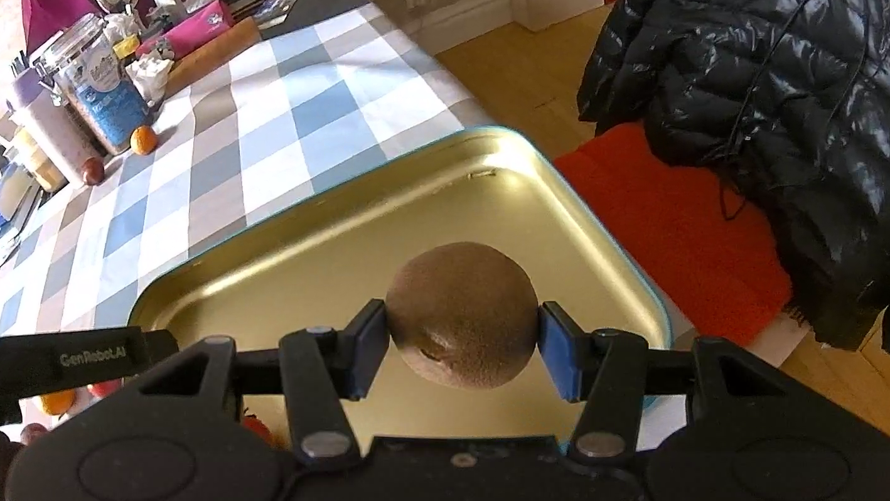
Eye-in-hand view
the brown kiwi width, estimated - 1.6 inches
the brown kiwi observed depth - 4.8 inches
